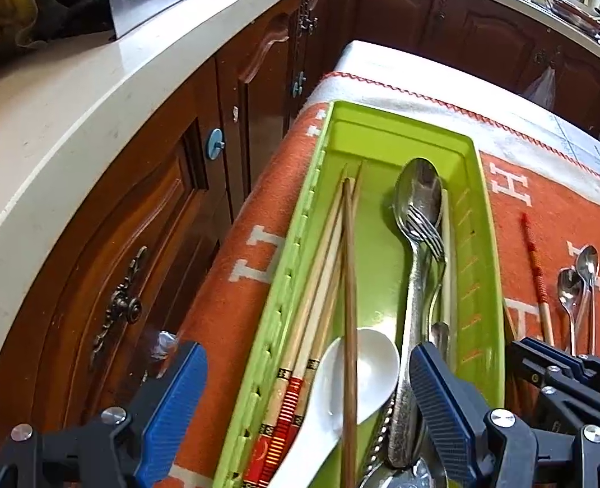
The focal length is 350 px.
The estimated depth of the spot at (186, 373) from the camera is 3.7 inches.
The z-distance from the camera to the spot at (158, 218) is 11.8 inches.
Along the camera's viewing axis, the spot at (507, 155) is 12.1 inches out.
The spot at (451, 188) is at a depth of 9.9 inches.
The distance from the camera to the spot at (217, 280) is 7.8 inches.
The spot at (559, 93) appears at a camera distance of 33.5 inches.
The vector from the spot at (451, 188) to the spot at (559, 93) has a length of 42.7 inches.
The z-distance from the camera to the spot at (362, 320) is 7.5 inches.
